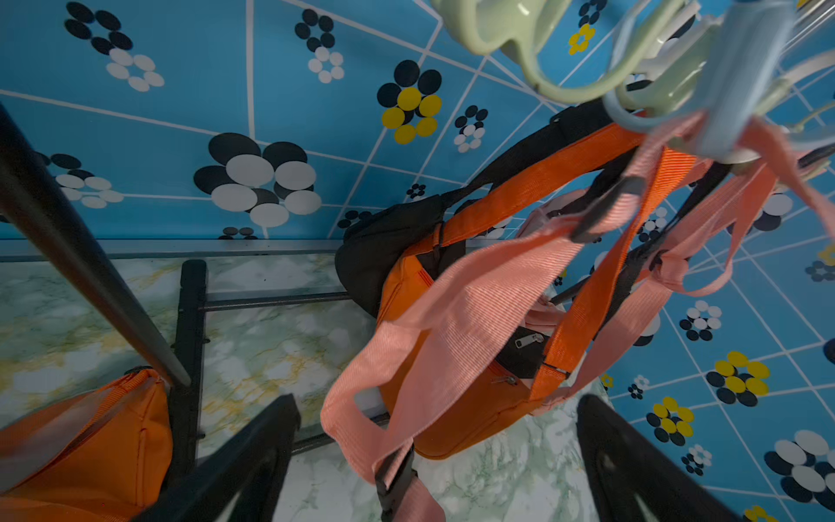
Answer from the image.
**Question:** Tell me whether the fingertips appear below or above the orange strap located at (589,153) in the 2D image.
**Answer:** In the 2D image, the fingertips are below the orange strap located at (589,153).

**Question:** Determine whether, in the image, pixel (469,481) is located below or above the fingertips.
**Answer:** In the image, pixel (469,481) is below the fingertips.

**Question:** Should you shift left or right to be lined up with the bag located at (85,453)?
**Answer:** To center on the bag located at (85,453), the arm must translate left.

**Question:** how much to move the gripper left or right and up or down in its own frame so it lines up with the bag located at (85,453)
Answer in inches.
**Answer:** The alignment correction needed for the bag located at (85,453) in the gripper's frame is 13.4 in left and 8.4 in down.

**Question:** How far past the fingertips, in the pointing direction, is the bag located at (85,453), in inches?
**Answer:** The gripper's remaining advance to be level with the bag located at (85,453) is 4.3 in.

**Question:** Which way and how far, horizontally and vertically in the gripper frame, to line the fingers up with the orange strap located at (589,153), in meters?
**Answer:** The alignment correction needed for the orange strap located at (589,153) in the tool frame is 0.118 m right and 0.047 m up.

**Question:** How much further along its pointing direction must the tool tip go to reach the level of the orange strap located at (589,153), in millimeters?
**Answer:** Along the tool axis, the orange strap located at (589,153) sits beyond the tool tip by 161 mm.

